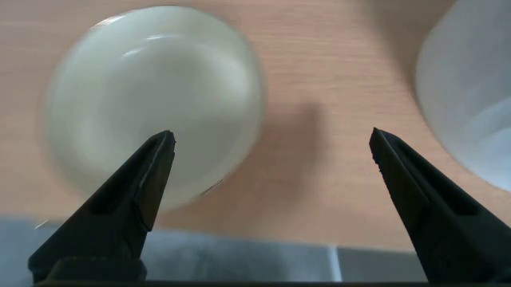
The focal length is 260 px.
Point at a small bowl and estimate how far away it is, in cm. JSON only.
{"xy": [158, 72], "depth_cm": 21.0}
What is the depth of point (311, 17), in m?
0.22
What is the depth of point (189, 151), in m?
0.19
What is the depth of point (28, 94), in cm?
22.1
